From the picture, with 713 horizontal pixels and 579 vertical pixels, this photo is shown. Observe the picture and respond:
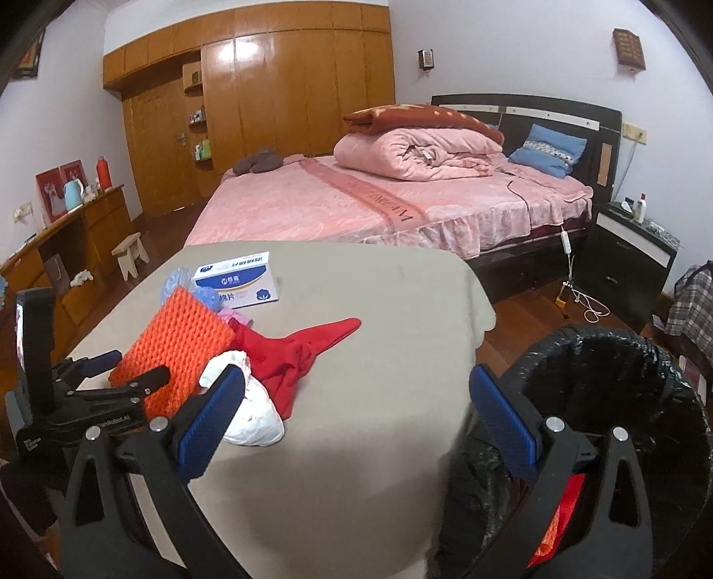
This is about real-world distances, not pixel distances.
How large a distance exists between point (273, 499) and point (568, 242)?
4.543 ft

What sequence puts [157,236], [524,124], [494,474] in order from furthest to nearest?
[157,236], [524,124], [494,474]

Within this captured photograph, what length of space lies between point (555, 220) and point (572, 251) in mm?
231

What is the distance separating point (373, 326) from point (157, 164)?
12.880 ft

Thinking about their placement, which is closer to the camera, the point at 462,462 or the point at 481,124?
the point at 462,462

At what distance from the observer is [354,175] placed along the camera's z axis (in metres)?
1.20

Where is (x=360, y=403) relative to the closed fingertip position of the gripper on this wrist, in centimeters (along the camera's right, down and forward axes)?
(0.1, 5.6, 8.4)

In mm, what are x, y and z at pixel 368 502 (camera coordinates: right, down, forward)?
(7, 141, 144)

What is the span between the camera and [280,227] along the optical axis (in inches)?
28.10

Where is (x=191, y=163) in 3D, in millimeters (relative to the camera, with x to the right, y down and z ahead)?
(-2162, -1669, 2773)

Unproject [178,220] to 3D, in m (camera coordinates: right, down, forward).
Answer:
(-2.118, -0.850, 2.638)

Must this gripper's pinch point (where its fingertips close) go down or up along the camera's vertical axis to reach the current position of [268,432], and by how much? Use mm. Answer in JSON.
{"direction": "down", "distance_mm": 66}

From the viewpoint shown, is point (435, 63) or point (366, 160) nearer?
point (366, 160)

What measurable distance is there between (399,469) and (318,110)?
11.050 feet

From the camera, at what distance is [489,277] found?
96.8 cm

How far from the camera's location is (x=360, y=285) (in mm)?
352

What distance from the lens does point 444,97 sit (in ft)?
6.63

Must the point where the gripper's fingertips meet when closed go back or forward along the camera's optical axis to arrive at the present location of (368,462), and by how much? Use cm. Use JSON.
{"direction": "forward", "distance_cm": 4.1}

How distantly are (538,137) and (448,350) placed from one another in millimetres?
1745

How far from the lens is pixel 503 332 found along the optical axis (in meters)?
0.94

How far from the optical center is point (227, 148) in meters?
2.51

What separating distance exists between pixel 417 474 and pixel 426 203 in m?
0.81

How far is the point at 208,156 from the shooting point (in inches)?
100.30

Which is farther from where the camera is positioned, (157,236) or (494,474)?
(157,236)

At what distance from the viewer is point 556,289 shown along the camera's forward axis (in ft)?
3.69

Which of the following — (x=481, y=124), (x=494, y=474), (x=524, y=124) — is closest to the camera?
(x=494, y=474)

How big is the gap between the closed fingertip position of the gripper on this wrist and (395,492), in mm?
105
